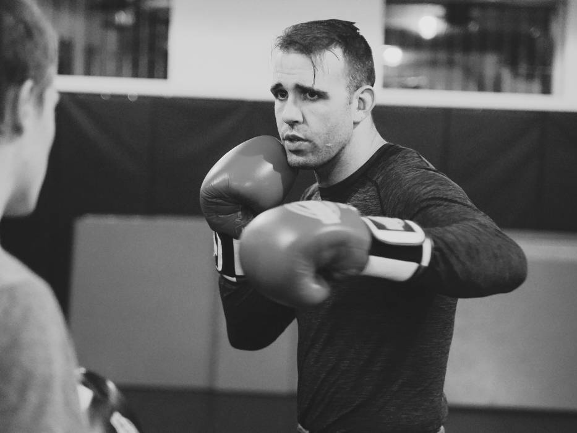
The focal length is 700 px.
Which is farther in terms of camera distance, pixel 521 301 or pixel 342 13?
pixel 342 13

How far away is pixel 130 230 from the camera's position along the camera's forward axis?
4204 millimetres

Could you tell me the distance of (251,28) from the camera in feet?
15.5

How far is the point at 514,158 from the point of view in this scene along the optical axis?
4.23 metres

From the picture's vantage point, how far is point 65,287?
4445 millimetres

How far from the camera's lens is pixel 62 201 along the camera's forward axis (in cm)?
437

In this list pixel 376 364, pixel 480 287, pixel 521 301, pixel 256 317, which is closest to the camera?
pixel 480 287

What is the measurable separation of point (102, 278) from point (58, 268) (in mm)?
421

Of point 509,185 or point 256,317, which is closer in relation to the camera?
point 256,317

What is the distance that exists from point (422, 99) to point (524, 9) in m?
0.97

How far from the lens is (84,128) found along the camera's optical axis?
4327mm

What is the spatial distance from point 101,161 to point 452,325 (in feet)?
10.9

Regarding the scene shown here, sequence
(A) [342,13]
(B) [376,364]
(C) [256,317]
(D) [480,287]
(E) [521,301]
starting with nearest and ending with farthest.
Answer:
(D) [480,287], (B) [376,364], (C) [256,317], (E) [521,301], (A) [342,13]

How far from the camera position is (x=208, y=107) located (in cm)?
428

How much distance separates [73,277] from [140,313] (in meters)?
0.46

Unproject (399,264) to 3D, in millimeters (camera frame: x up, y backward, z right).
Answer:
(-72, -1039, 165)

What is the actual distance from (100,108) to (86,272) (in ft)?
3.33

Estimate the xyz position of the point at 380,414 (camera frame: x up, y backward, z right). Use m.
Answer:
(-0.37, -1.32, 0.17)

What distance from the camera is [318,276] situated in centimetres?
110

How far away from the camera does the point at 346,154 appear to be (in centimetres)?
152

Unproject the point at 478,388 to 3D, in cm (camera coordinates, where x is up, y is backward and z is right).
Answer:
(-98, -396, 108)

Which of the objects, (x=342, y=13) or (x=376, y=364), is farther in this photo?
(x=342, y=13)

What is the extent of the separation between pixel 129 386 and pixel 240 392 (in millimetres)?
670
